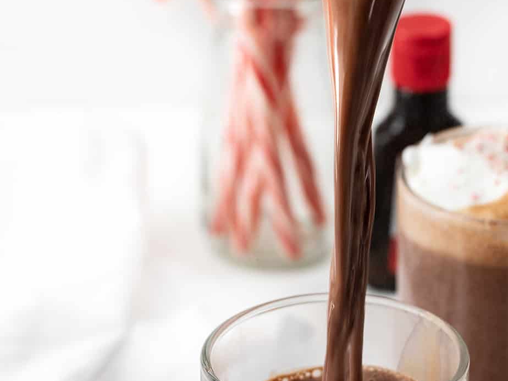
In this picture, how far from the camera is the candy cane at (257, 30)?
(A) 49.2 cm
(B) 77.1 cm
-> B
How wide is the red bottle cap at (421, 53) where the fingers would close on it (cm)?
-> 2.1 cm
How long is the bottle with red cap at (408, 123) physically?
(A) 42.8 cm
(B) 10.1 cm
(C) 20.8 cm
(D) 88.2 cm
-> B
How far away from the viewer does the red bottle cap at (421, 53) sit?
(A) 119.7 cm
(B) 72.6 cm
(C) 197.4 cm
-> B
